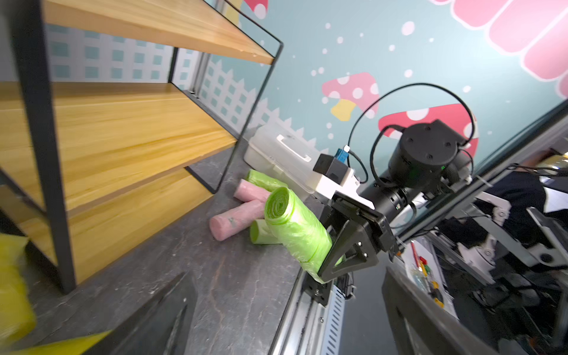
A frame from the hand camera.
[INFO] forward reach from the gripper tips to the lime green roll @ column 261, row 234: 29 cm
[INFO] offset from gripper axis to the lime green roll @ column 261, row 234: left: 6 cm; down: 24 cm
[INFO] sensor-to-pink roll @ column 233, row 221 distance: 44 cm
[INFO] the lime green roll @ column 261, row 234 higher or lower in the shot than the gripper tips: higher
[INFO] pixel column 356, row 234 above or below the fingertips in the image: above
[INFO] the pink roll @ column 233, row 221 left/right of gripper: left
